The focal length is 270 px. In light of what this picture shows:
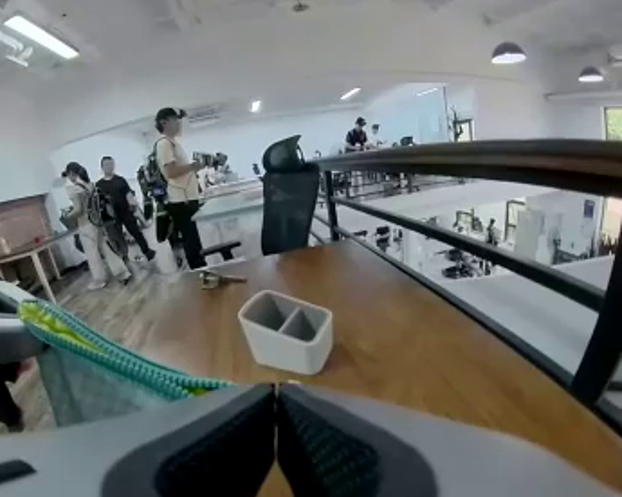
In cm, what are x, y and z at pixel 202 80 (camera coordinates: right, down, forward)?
(-156.1, -254.2, 343.6)

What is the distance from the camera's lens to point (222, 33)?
3.228 metres

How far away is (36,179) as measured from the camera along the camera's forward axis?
278.4 cm

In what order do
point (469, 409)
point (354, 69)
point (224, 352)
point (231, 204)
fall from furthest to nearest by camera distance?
point (354, 69) → point (231, 204) → point (224, 352) → point (469, 409)

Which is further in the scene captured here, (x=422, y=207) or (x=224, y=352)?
(x=422, y=207)

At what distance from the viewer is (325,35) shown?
11.890 ft

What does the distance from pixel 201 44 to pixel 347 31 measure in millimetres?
2297

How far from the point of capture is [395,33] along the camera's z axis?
3826 mm

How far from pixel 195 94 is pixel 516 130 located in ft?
20.955

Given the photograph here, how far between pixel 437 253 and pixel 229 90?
4.892 m

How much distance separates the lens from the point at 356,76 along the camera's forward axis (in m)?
4.084

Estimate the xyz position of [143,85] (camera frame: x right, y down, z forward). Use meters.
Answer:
(-2.434, -2.461, 3.181)

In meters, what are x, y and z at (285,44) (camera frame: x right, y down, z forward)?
(-0.312, -3.147, 3.551)

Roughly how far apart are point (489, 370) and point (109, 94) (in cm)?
491.2

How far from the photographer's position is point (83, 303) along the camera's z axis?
2382 mm

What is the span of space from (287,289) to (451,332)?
0.376 m

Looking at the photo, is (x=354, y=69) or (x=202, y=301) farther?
(x=354, y=69)

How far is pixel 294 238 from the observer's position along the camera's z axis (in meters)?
1.331

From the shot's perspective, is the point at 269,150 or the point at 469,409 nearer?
the point at 469,409

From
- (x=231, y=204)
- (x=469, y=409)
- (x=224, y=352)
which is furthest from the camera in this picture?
(x=231, y=204)

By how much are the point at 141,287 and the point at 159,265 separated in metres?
0.630

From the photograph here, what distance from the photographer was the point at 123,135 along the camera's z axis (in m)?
3.661

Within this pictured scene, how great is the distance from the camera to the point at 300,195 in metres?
1.271
